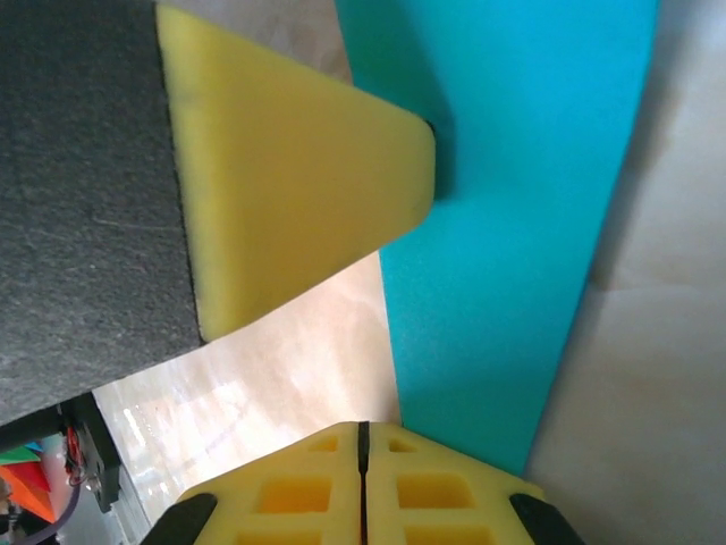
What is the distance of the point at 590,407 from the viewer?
2.45 inches

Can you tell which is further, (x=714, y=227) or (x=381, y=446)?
(x=381, y=446)

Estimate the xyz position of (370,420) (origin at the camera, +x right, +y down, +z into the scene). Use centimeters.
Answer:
(0.2, 3.1, 9.8)

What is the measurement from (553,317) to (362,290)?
4.0 centimetres

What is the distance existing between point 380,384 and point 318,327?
0.022 meters

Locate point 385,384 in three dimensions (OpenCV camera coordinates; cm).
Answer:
(0.5, 2.2, 9.2)

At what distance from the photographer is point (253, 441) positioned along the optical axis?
0.142m

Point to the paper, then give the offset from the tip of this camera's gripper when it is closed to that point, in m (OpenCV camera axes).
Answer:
(499, 227), offset (0.019, -0.043, -0.028)

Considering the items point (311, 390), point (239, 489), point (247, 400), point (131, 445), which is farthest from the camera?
point (131, 445)

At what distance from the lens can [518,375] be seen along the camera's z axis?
0.068m

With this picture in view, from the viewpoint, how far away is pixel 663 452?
57mm

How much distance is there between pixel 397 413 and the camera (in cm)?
9.1

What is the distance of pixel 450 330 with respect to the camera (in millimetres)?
76

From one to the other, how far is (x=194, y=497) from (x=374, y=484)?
26 mm

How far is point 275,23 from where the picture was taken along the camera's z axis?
9.7 centimetres

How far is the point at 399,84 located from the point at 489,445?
62 mm

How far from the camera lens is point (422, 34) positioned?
0.226 ft

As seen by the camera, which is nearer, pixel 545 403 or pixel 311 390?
pixel 545 403
